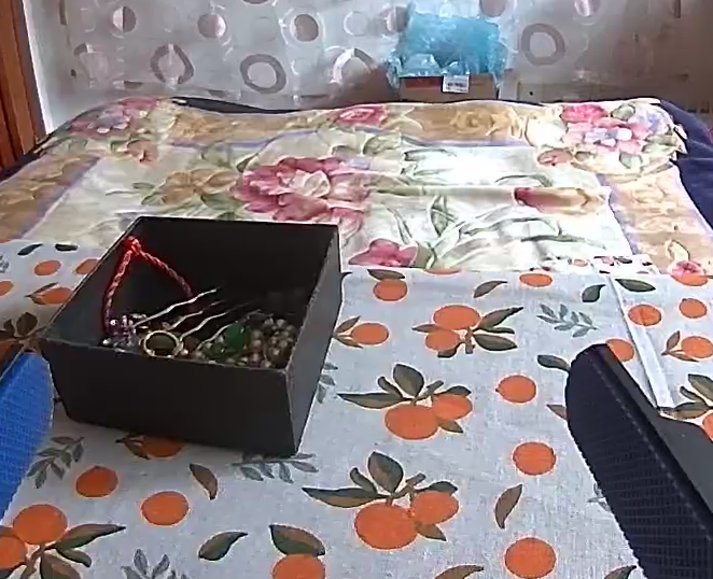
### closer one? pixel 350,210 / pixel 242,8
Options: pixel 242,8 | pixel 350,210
pixel 350,210

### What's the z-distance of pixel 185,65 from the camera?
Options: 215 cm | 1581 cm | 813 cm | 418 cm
215 cm

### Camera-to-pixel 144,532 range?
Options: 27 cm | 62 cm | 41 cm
27 cm

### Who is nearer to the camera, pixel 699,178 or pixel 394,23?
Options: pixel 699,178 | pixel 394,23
pixel 699,178

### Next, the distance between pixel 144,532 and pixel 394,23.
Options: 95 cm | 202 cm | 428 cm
202 cm

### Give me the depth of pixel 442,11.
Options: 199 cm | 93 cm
199 cm

